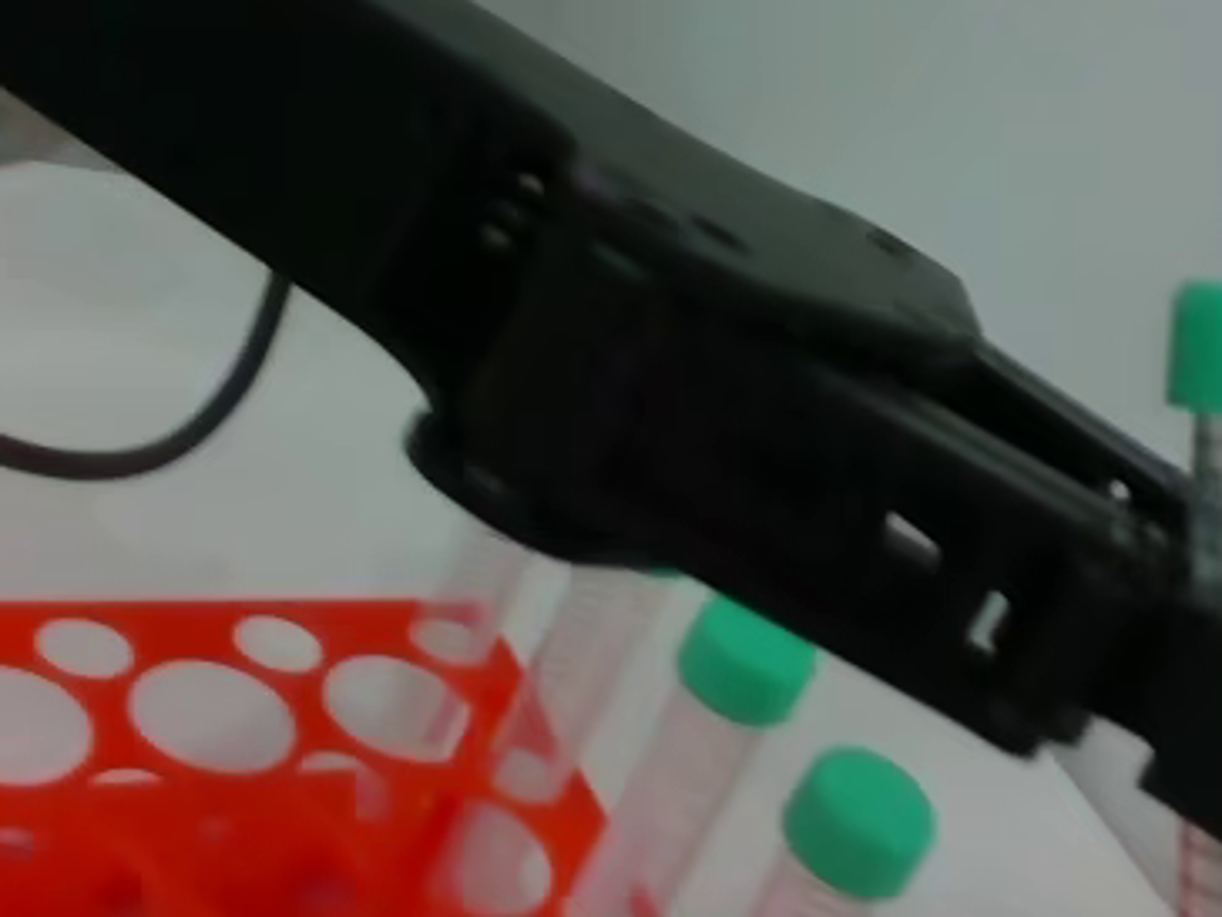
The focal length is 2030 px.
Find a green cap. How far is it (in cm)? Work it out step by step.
Location: (861, 824)
Endpoints: (801, 788), (921, 863)
Span in pixels = √((921 - 801)² + (863 - 788)²) = 142 px
True span ≈ 2.0 cm
Distance from the camera = focal length × true span / span in pixels = 2030 × 2.0 / 142 = 28.6 cm
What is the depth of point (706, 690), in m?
0.311
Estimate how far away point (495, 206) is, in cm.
16.2
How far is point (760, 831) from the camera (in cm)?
48.3
